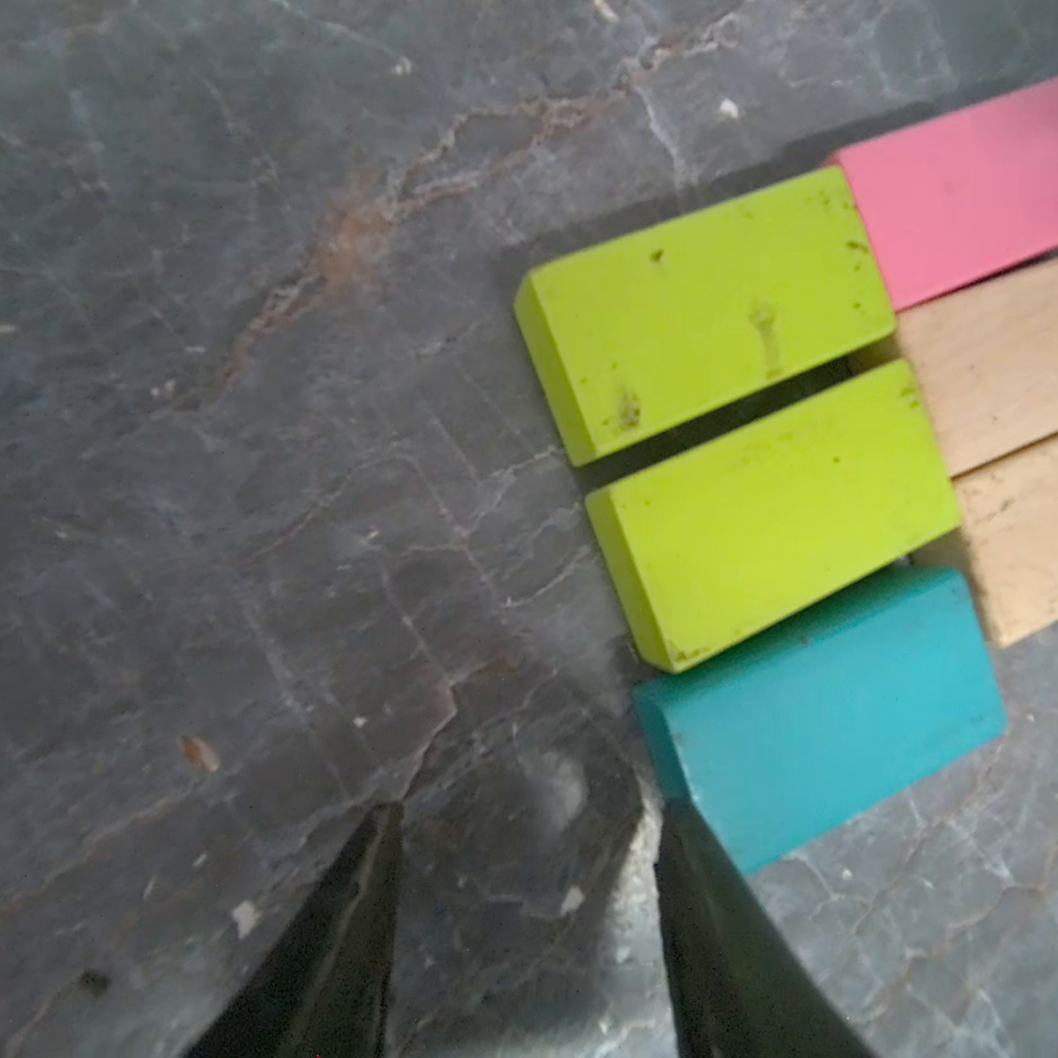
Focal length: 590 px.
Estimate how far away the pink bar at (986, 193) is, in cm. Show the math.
Actual size ~ 2.9 cm
Endpoints: (955, 112), (1015, 266)
Size in pixels = sqrt((1015 - 955)**2 + (266 - 112)**2) = 165 px
Distance from the camera = focal length * actual size / size in pixels = 590 * 2.9 / 165 = 10.4 cm
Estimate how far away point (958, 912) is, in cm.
11.7
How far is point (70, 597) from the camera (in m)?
0.09
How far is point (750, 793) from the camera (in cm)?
9.4
